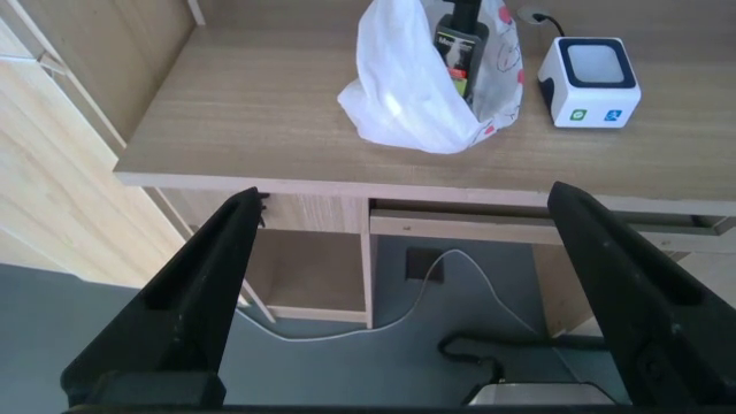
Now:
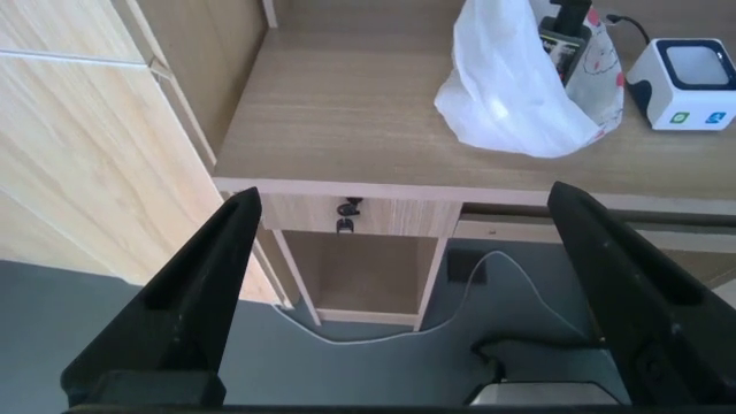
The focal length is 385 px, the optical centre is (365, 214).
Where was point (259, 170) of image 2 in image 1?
[161, 166]
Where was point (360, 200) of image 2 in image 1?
[267, 196]
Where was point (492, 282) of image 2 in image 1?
[449, 280]
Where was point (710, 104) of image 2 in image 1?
[605, 101]
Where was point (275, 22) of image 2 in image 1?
[202, 20]
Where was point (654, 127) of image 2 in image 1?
[556, 124]
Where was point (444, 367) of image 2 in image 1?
[396, 364]
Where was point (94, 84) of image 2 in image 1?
out of view
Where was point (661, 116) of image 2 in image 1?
[560, 113]
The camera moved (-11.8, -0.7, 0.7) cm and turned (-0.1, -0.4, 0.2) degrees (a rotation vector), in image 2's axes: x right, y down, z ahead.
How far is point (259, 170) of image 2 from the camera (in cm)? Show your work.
Same point in image 1: (161, 166)
Lens distortion: small
Without the rotation = (161, 166) rotated by (0.1, 0.4, -0.2) degrees = (164, 166)
Parallax in x = 164 - 259 = -95 px
Pixels from centre = 164 - 365 = -201 px
Depth = (focal length * move right - pixels from centre * move ahead) / parallax = (385 * (-11.8) - (-201) * 0.7) / (-95) = (-4543 - (-140.7)) / (-95) = -4402.3 / (-95) = 46.3 cm
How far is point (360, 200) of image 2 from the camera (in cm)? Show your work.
Same point in image 1: (267, 196)
Lens distortion: small
Without the rotation = (267, 196) rotated by (0.1, 0.4, -0.2) degrees = (270, 196)
Parallax in x = 270 - 360 = -90 px
Pixels from centre = 270 - 365 = -95 px
Depth = (focal length * move right - pixels from centre * move ahead) / parallax = (385 * (-11.8) - (-95) * 0.7) / (-90) = (-4543 - (-66.5)) / (-90) = -4476.5 / (-90) = 49.7 cm
